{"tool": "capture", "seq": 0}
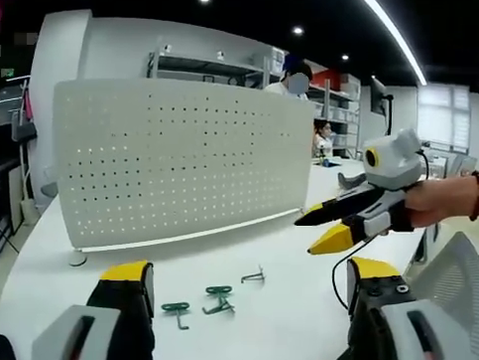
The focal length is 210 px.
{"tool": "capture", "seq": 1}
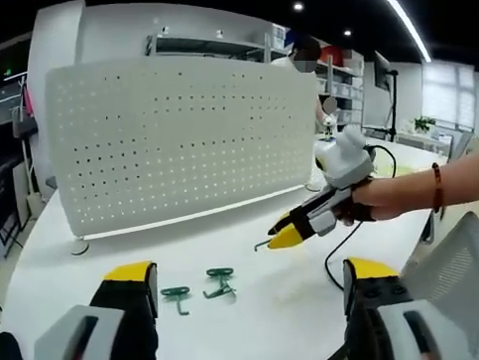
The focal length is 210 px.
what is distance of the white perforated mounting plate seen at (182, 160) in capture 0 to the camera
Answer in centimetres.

around 45 cm

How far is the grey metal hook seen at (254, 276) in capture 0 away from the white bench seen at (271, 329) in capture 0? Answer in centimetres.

around 13 cm

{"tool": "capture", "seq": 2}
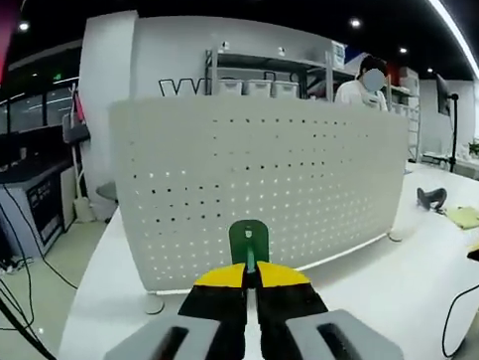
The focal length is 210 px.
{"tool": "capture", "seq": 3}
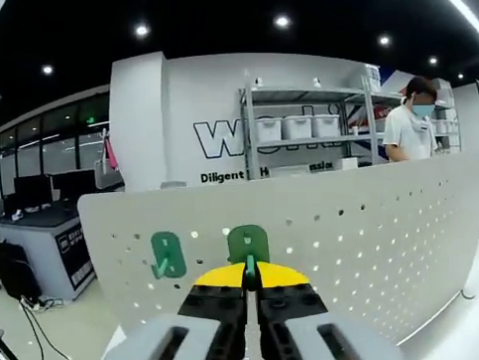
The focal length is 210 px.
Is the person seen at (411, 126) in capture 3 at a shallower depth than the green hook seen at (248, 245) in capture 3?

no

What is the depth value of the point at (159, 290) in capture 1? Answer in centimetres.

around 29 cm

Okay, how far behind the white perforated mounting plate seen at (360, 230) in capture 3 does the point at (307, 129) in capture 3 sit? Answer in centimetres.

around 192 cm

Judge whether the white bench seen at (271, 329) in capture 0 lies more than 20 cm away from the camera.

yes

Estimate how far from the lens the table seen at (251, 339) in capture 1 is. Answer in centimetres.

around 21 cm

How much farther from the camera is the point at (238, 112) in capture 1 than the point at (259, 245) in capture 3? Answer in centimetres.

36 cm

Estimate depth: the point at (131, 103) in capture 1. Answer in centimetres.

around 35 cm

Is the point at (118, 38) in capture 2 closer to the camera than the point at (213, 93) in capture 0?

no

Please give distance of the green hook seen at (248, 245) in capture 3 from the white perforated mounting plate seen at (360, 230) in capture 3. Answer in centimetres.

around 13 cm

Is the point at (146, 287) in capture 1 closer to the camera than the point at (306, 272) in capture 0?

yes

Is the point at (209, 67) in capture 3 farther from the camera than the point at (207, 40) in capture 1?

yes

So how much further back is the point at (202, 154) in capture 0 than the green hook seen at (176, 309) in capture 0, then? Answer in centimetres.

around 20 cm

